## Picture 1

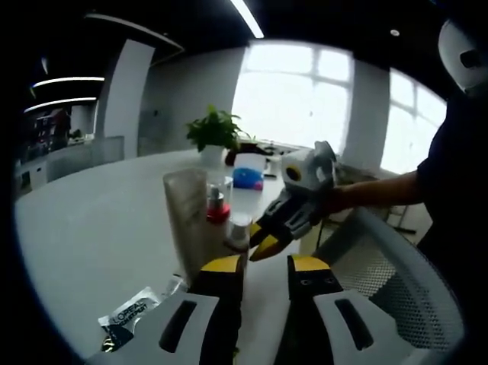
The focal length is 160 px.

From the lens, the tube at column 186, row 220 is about 12.9 cm away.
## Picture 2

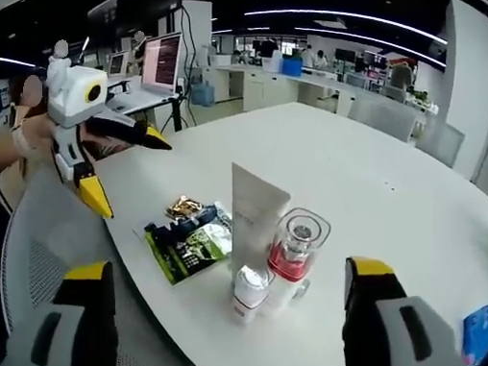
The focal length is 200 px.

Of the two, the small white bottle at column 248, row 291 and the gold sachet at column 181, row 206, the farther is the gold sachet.
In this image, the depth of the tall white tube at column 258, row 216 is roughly 17.0 cm.
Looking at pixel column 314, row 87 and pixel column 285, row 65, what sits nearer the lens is pixel column 285, row 65.
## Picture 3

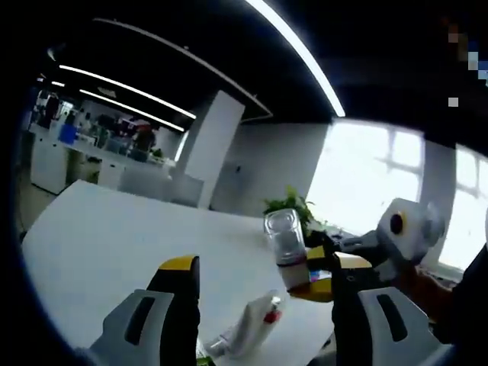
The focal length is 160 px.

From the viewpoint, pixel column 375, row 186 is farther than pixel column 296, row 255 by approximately 173.4 cm.
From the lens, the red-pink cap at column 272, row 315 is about 20.7 cm away.
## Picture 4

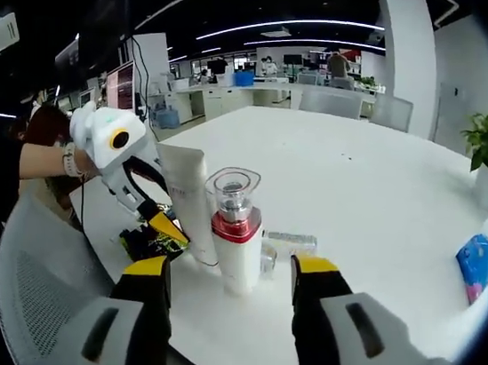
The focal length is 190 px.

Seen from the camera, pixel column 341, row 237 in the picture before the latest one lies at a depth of 139.4 cm.
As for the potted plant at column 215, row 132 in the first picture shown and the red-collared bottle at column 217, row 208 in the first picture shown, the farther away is the potted plant.
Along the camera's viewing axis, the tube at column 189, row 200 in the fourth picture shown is 17.0 cm out.
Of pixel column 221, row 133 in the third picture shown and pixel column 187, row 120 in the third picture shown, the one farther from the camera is pixel column 187, row 120 in the third picture shown.
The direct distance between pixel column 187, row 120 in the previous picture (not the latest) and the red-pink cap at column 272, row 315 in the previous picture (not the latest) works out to 507.6 cm.
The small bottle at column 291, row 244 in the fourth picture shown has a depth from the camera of 25.0 cm.
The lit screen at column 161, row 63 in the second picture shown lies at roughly 63.9 cm from the camera.
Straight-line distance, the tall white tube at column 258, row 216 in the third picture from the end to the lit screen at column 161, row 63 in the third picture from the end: 75.2 cm.
